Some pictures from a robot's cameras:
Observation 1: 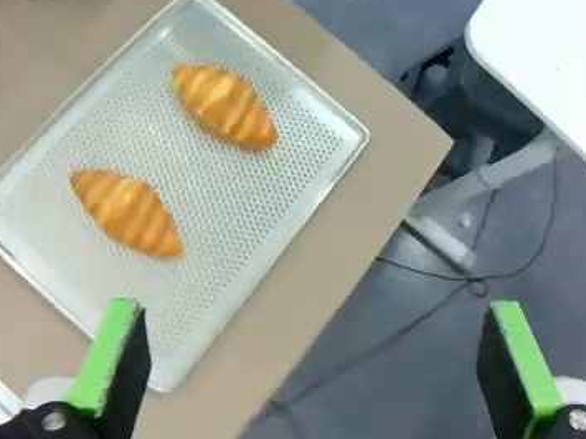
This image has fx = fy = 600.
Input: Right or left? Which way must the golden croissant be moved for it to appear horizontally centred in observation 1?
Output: Right
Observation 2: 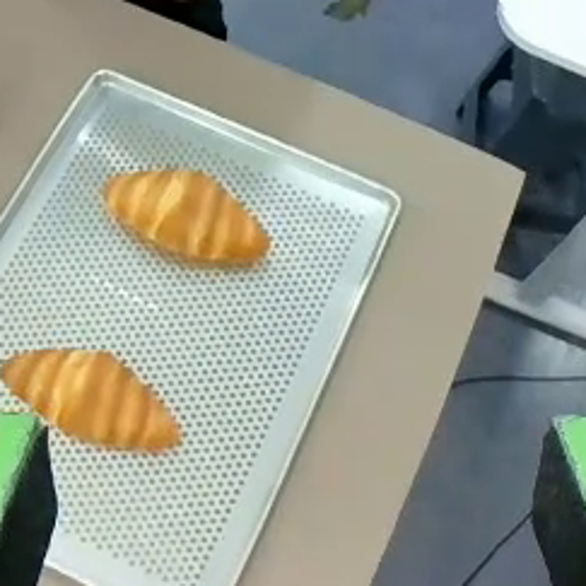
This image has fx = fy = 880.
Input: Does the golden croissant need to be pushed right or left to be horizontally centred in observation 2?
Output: Right
